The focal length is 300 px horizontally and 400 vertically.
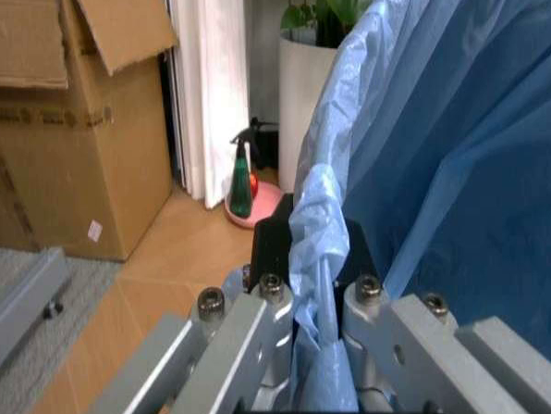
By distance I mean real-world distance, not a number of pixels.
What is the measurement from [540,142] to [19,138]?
3.076 feet

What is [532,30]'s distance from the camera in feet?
0.465

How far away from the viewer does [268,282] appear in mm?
95

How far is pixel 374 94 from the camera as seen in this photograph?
5.39 inches

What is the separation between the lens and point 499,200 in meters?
0.194

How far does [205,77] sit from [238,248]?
0.393 m

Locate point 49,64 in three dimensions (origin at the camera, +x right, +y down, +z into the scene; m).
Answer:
(-0.460, -0.217, 0.614)

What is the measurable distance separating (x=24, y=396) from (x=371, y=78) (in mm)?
755

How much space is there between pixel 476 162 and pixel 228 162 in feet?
2.907

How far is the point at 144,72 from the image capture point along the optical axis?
872 mm

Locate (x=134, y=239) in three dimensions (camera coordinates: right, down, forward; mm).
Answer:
(-410, 71, 872)

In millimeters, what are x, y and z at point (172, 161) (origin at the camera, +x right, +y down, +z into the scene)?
(-385, -127, 1125)

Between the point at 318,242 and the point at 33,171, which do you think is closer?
the point at 318,242

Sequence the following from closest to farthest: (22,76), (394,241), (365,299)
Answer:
1. (365,299)
2. (394,241)
3. (22,76)

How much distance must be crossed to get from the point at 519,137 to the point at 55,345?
829 millimetres

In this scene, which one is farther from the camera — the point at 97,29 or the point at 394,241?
the point at 97,29

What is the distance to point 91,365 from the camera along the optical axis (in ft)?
2.040

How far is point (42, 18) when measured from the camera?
1.936ft

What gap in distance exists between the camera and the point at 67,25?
0.606 meters

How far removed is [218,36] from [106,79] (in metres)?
0.329

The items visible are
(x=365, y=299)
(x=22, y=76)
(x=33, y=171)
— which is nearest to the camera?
(x=365, y=299)

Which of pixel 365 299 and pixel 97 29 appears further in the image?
pixel 97 29

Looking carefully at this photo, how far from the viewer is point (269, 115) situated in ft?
4.614
